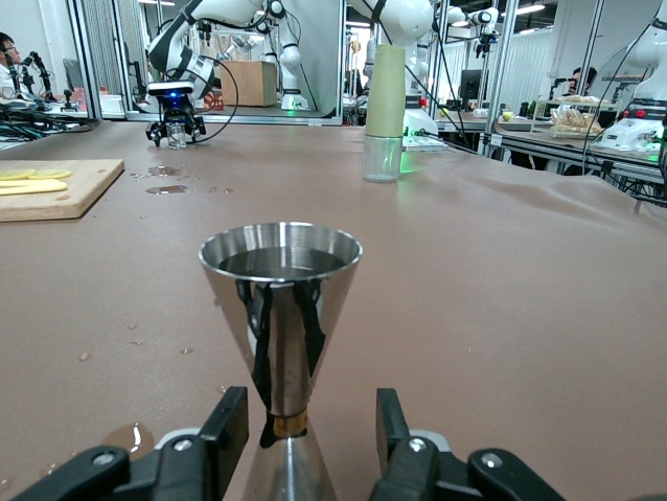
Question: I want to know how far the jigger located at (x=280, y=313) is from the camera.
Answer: ~0.102 metres

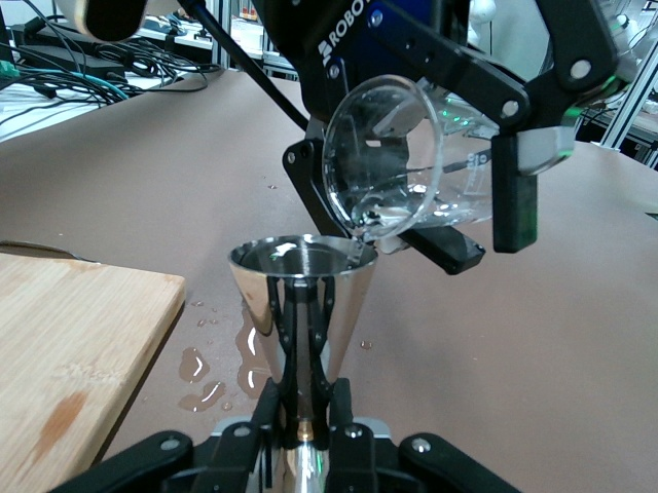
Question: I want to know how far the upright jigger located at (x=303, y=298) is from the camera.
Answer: ~0.103 metres

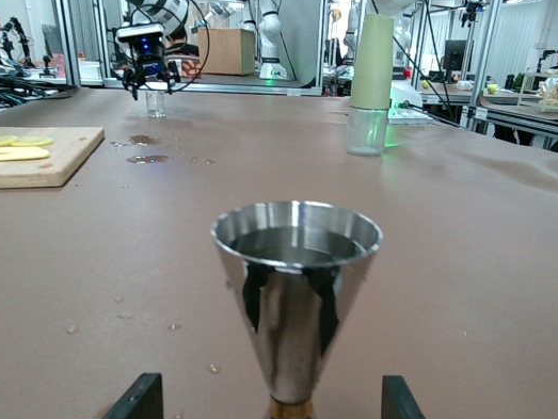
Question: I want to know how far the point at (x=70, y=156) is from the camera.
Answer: ~0.588 metres

